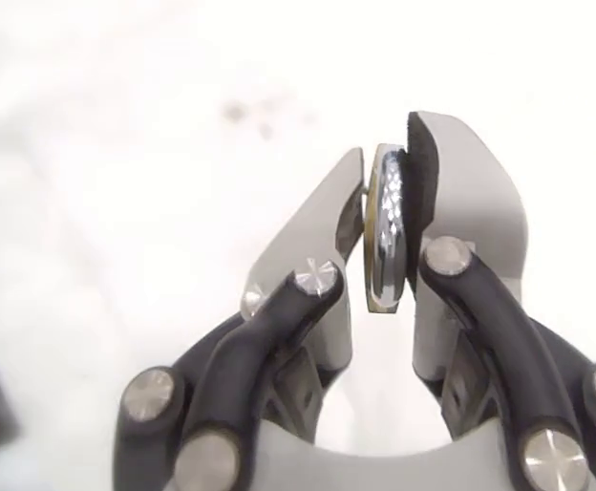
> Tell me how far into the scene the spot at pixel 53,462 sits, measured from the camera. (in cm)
Close to 25.3 centimeters.
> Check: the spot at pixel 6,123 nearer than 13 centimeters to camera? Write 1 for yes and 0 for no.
0
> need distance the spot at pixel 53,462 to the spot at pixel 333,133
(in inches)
About 8.3 inches.
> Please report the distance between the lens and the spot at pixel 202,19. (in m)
The spot at pixel 202,19 sits about 0.318 meters away.
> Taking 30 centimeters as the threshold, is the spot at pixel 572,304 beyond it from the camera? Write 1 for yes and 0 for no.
0
